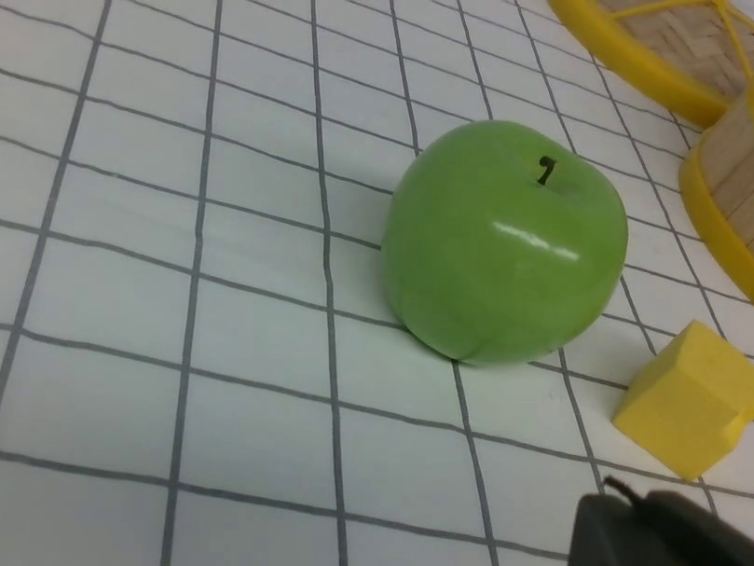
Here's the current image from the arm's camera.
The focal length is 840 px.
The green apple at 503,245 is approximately 73 millimetres in width.
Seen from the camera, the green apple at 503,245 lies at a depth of 243 millimetres.
